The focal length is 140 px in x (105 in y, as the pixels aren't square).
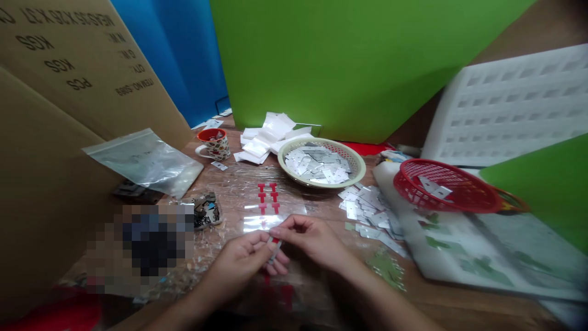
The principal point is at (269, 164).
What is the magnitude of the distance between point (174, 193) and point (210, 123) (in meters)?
0.458

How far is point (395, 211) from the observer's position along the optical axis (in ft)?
1.203

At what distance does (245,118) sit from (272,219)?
0.467 metres

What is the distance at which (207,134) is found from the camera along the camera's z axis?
43.4 centimetres

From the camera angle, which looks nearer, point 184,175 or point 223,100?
point 184,175

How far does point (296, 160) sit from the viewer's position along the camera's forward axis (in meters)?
0.427

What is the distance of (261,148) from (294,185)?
7.83 inches

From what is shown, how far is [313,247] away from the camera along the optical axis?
0.198 metres

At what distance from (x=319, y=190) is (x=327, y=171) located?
0.076m

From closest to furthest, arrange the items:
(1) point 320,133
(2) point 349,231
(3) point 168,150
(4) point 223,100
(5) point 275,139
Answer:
(2) point 349,231, (3) point 168,150, (5) point 275,139, (1) point 320,133, (4) point 223,100

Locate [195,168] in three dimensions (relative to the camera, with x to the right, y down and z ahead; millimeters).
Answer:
(-223, 18, 438)

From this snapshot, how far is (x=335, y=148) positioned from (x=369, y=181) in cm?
17.2

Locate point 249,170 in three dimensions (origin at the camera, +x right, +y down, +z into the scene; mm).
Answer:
(-64, 28, 466)

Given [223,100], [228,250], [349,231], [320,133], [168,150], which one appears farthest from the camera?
[223,100]

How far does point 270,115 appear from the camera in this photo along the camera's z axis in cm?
51.8

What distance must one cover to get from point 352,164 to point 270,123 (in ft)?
1.044

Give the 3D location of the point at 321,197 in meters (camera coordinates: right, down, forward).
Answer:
(0.142, 0.122, 0.399)

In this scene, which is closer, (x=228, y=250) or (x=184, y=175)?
(x=228, y=250)

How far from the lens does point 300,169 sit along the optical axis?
40.1cm

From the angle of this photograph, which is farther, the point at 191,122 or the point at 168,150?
the point at 191,122

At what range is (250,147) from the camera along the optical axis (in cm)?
49.3

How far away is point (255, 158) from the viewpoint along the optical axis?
1.568ft

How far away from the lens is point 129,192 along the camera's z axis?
1.056ft
